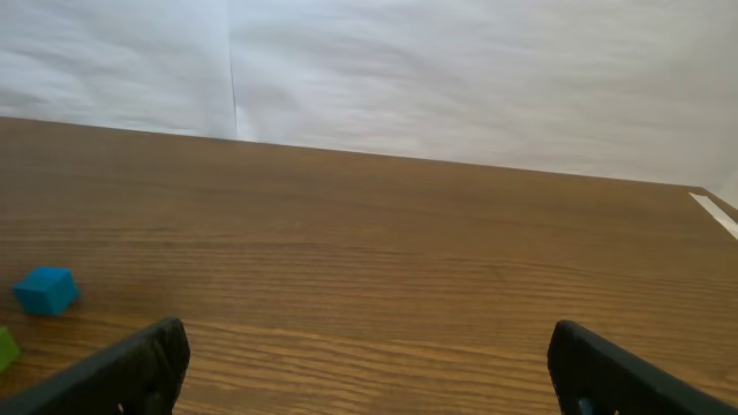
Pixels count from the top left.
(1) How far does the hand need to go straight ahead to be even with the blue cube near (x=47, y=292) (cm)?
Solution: 14.8 centimetres.
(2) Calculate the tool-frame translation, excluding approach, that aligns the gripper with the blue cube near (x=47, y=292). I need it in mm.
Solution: 251 millimetres left and 119 millimetres down.
